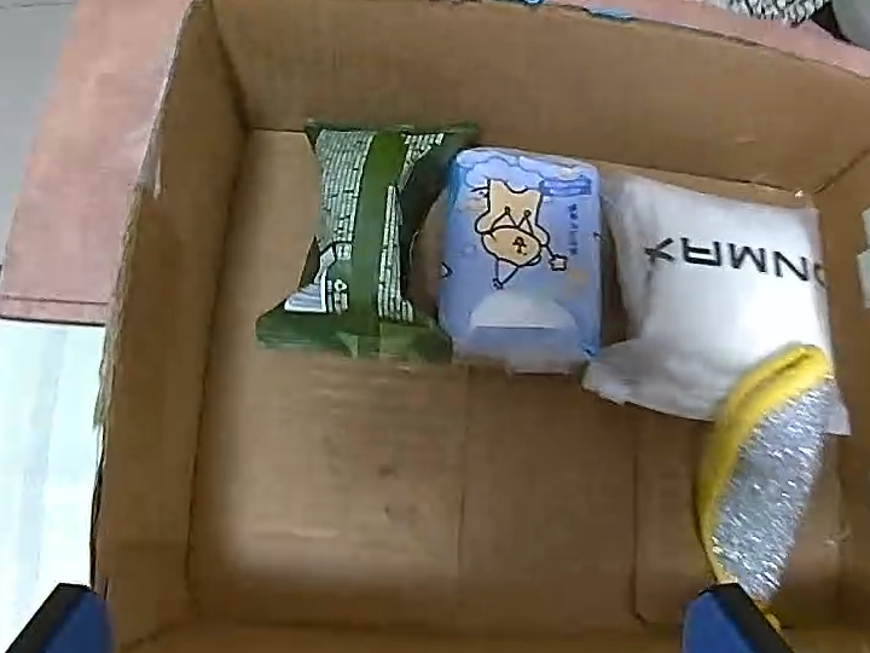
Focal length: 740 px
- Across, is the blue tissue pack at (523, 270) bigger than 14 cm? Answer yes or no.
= No
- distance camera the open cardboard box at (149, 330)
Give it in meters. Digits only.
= 0.253
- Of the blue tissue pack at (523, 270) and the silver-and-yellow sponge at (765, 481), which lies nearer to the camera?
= silver-and-yellow sponge
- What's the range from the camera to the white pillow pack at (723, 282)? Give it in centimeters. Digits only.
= 29.0
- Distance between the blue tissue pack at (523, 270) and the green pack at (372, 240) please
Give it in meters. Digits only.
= 0.070
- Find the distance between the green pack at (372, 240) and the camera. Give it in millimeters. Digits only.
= 290
